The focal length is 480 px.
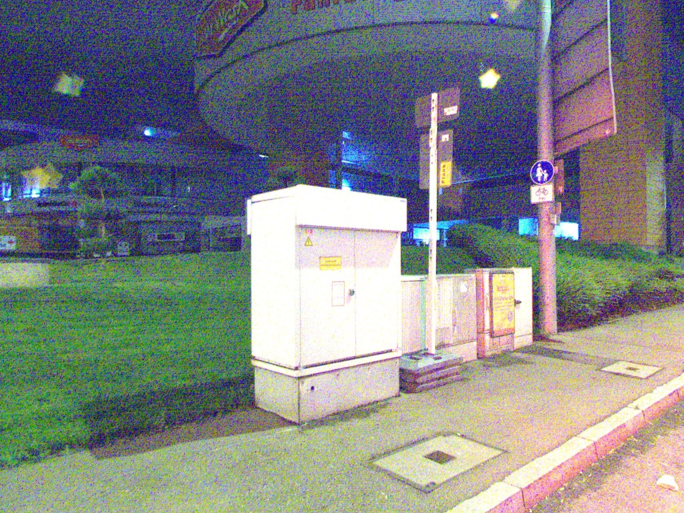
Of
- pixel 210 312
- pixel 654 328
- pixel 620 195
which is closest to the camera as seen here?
pixel 210 312

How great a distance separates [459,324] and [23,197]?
183 feet

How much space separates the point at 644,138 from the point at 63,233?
198 ft

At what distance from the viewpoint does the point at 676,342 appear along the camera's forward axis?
7432 mm

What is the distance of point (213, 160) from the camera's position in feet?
169

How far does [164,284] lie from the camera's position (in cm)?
879

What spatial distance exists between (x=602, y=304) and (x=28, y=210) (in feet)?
178

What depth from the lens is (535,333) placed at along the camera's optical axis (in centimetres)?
746

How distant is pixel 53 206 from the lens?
158ft

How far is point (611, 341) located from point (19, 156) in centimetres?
5778

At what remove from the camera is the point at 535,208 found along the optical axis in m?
42.6

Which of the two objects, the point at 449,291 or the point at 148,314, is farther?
the point at 148,314

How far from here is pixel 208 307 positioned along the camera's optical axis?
7297 millimetres

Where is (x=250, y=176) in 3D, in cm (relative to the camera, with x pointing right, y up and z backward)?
(-1046, 882, -5438)

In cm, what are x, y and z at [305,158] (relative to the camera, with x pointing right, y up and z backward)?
(-347, 896, -4516)

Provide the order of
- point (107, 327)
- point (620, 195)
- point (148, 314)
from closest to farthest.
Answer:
point (107, 327), point (148, 314), point (620, 195)

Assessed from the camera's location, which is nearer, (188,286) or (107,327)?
(107,327)

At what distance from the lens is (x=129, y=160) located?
158ft

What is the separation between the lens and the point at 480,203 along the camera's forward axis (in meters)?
46.9

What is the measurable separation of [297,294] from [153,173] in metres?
49.4

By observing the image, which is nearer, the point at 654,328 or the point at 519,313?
the point at 519,313

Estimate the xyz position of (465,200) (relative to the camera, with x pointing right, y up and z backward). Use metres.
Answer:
(12.58, 5.51, -48.23)

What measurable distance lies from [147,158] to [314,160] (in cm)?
1730
